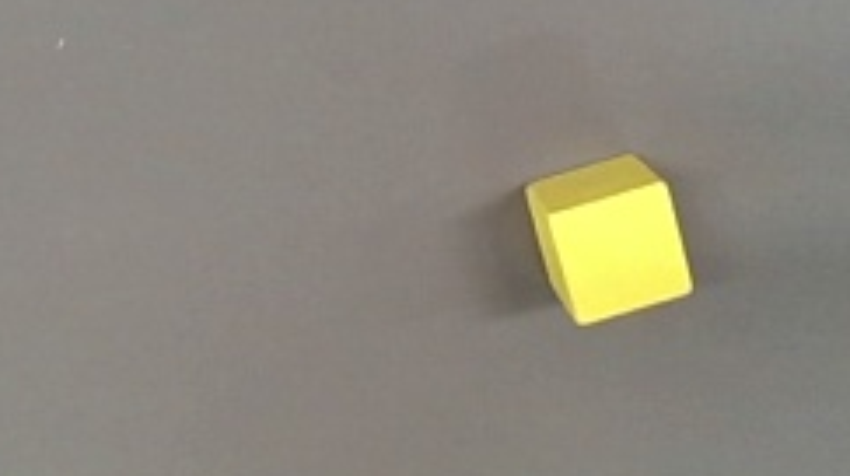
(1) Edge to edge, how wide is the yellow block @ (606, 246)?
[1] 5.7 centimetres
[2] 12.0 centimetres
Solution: 1
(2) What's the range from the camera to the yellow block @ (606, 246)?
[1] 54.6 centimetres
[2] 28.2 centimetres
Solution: 1
